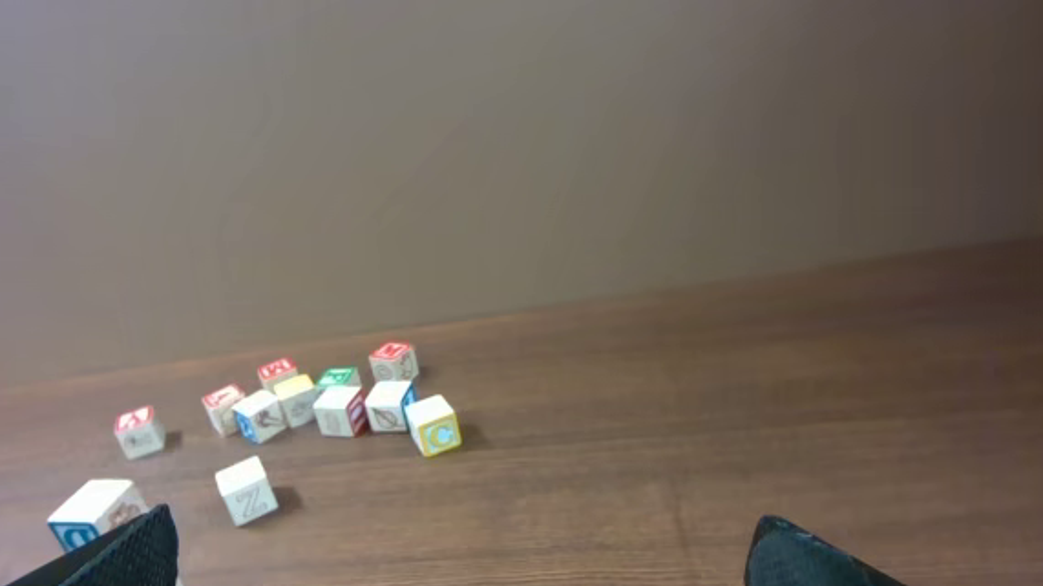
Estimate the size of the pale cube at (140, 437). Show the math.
Physical span ≈ 3.9 cm
Opposite edges: (132, 411), (146, 454)
Apparent span = sqrt((146 - 132)^2 + (454 - 411)^2) = 45 px
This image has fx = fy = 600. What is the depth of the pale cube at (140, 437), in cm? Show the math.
Depth = focal length * physical span / apparent span = 600 * 3.9 / 45 = 52.0 cm
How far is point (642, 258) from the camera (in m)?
0.61
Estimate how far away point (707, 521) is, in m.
0.33
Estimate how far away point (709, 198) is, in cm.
57.6
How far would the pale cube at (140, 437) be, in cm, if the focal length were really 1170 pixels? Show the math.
Depth = focal length * physical span / apparent span = 1170 * 3.9 / 45 = 101.4 cm
